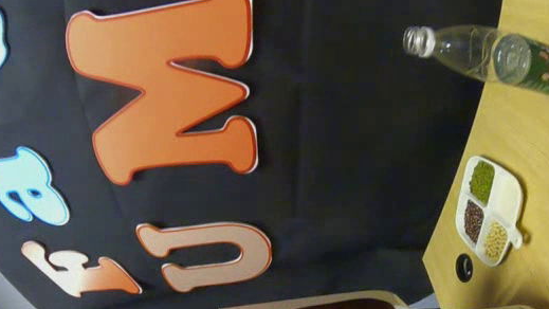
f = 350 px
[request] I need to know which is nearer the camera, the surface at column 117, row 257 or the plastic bottle near column 501, row 58.
[reply] The plastic bottle near column 501, row 58.
[request] At what distance from the camera does the surface at column 395, row 224 appear? No need to be exact. Spell it out.
[reply] Seventy centimetres.
[request] Measure how much further back the surface at column 379, row 272 is relative to the surface at column 443, row 22. No need to be exact. Spell it out.
[reply] Thirty-five centimetres.
[request] What's the range from the camera to the surface at column 349, row 94? No need to be exact. Spell it out.
[reply] Fifty-three centimetres.
[request] distance from camera to the surface at column 131, row 55? No need to be exact. Spell it out.
[reply] Forty-seven centimetres.
[request] I'd like the distance from the camera to the surface at column 418, row 137. No need to be exact. Spell it out.
[reply] Fifty-seven centimetres.
